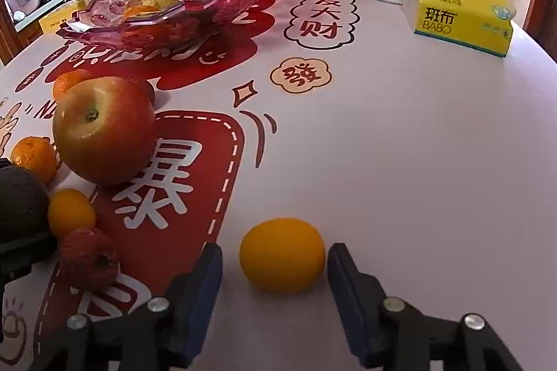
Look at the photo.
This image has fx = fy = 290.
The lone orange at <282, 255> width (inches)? About 1.3in, judging by the image.
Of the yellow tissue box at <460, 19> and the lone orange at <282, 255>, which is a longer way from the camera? The yellow tissue box lies farther out.
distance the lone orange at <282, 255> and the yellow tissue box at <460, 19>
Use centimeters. approx 32.4cm
